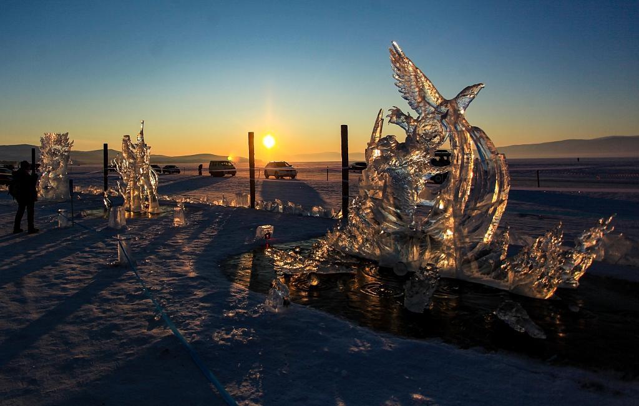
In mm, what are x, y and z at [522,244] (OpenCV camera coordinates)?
(4098, 837, 8375)

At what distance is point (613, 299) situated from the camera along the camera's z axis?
5.30m

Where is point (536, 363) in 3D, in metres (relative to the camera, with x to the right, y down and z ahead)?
(1.91, 1.41, 3.64)

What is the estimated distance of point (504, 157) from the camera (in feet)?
19.0

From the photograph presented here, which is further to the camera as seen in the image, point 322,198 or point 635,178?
point 635,178

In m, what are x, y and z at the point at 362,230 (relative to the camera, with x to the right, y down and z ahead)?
(0.78, 0.50, 7.46)

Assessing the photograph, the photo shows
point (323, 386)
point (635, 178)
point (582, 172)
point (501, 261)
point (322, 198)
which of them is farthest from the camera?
point (582, 172)

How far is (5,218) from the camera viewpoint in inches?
452

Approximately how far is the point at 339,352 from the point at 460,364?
3.47 ft

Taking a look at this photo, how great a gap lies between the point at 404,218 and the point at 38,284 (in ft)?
17.9

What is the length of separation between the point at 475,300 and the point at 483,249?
1.43 meters

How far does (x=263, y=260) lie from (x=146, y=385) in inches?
162

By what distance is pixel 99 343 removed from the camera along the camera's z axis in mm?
3926

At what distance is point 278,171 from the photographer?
34.4 meters

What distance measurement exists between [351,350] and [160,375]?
165cm

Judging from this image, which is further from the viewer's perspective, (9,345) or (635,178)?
(635,178)

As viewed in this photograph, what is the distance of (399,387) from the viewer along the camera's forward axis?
10.5ft

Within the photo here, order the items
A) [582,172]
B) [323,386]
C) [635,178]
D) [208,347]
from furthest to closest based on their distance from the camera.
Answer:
[582,172], [635,178], [208,347], [323,386]

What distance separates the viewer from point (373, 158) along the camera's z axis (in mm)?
7359

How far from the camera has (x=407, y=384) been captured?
10.7 ft

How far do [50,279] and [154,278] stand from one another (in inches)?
56.7

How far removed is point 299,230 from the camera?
10.1m

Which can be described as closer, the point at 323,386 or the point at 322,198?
the point at 323,386
